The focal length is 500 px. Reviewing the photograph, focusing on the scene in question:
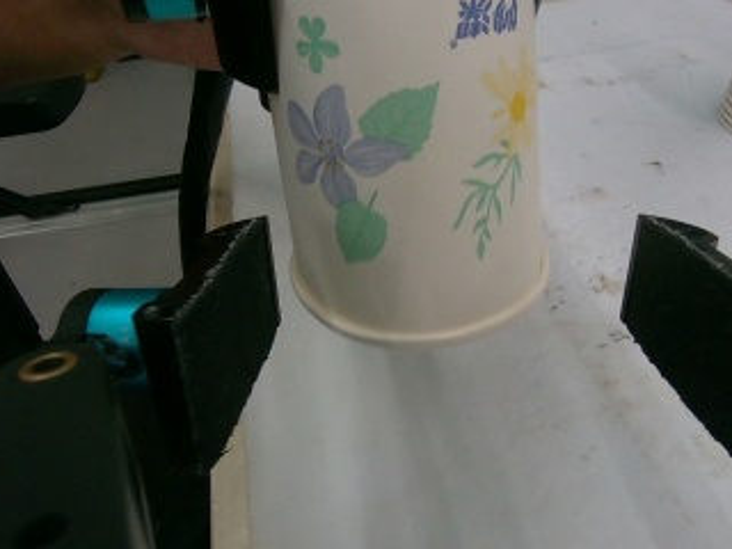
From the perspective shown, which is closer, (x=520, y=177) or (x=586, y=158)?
(x=520, y=177)

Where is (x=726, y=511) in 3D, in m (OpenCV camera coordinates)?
(0.121, 0.080, 0.155)

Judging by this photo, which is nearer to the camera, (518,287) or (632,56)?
(518,287)

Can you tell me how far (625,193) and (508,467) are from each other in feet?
0.605

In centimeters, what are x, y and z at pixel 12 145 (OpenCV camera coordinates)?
(-115.3, -42.5, 173.5)

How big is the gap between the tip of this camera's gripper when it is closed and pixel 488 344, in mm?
112

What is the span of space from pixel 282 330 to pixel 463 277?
139 millimetres

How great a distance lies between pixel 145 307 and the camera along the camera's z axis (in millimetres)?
75

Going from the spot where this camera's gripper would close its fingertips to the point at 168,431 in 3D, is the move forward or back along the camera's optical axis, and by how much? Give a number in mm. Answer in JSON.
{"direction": "back", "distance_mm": 35}

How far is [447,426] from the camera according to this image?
19.1 cm

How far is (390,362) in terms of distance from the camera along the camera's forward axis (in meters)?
0.215

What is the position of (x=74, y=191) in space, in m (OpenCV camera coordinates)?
(-0.797, -0.230, 1.440)

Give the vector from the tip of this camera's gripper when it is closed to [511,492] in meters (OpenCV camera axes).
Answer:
(0.032, 0.070, 0.059)

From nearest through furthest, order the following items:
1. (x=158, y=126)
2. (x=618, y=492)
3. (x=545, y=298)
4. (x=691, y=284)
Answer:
(x=691, y=284)
(x=618, y=492)
(x=545, y=298)
(x=158, y=126)

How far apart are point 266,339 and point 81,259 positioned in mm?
1341

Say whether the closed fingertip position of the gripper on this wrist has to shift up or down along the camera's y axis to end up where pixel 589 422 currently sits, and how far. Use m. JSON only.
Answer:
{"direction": "down", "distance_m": 0.050}

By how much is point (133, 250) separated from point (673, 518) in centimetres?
131.1

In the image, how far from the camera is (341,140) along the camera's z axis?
10.3 centimetres

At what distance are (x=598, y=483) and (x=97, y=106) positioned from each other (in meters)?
2.136

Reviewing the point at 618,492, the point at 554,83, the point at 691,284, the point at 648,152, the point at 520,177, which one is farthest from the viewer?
the point at 554,83

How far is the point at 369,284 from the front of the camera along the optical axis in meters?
0.117

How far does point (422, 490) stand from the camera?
175 mm

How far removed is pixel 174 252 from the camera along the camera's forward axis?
1.256 m

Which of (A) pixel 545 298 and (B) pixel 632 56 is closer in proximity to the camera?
(A) pixel 545 298

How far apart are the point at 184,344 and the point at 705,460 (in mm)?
184

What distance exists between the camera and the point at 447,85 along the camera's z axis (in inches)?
3.76

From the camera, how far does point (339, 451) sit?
190 millimetres
